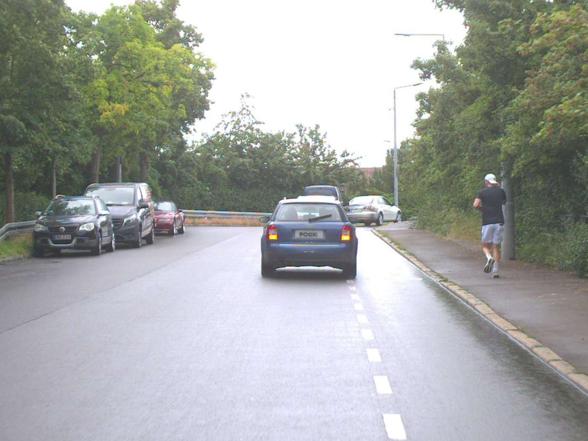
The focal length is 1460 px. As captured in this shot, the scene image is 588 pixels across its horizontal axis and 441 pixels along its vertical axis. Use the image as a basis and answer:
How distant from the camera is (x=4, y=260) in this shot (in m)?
32.3

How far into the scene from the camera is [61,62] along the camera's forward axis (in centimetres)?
3750

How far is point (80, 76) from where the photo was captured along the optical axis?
125ft

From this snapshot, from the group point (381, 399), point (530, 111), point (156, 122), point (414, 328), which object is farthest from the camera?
point (156, 122)

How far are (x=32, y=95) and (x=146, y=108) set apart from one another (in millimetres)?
15109

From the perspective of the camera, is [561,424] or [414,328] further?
[414,328]

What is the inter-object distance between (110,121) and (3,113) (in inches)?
572

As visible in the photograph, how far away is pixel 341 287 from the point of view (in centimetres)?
2388

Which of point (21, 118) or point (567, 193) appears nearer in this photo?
point (567, 193)

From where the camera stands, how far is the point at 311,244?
25103 millimetres

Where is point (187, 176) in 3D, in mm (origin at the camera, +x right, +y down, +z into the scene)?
(-5453, -2270, 75138)

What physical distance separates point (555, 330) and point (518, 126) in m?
14.0

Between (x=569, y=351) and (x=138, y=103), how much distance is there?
123 ft

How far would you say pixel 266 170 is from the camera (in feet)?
261

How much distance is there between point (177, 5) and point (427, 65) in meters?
26.7

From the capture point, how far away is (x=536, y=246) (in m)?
32.7

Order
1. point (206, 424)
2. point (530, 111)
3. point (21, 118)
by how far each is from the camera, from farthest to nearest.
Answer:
point (21, 118)
point (530, 111)
point (206, 424)

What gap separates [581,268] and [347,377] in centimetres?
1306

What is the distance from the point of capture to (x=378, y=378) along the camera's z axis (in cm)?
1189

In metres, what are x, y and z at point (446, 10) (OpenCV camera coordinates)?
(3.62, -4.97, 34.65)

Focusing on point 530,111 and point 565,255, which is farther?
point 565,255

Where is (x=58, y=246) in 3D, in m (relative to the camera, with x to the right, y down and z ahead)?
(-5.83, 0.64, 36.30)

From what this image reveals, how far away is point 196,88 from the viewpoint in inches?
2525
